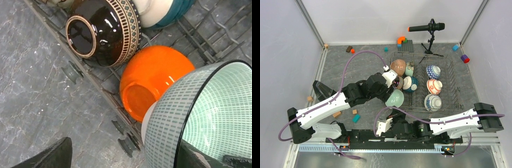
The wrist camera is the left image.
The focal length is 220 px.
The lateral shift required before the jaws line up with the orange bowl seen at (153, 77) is 38 millimeters right.
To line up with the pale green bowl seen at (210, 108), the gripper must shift right.
